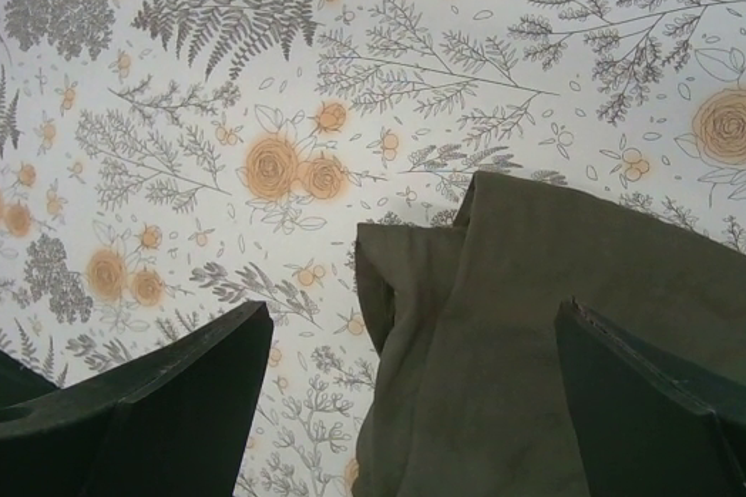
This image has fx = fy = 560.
From the end effector fingertips to the olive cloth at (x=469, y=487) it is 18.8 centimeters.
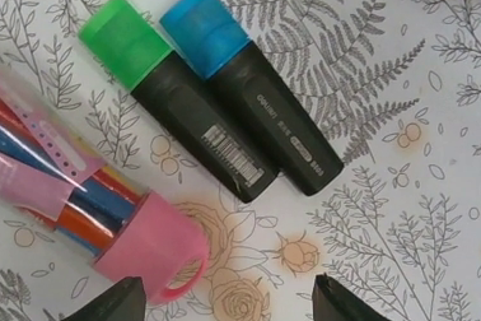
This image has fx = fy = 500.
From the end effector fingertips to the blue cap at (x=199, y=23) it is 12.3 centimeters.
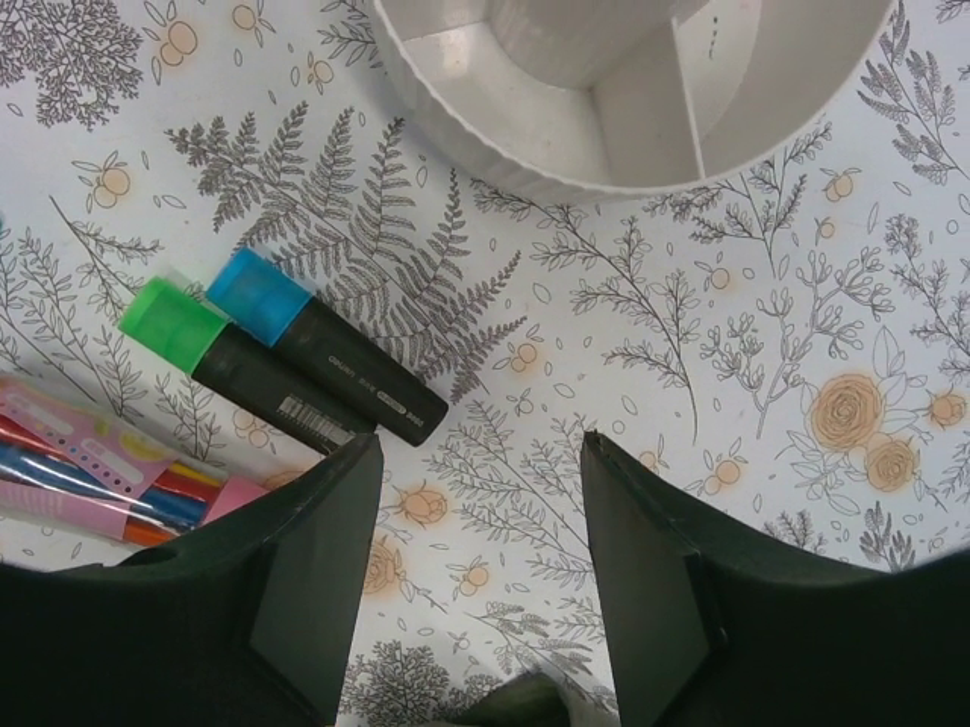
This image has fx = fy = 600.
From the end effector fingertips to the blue cap it is 13.0 centimeters.
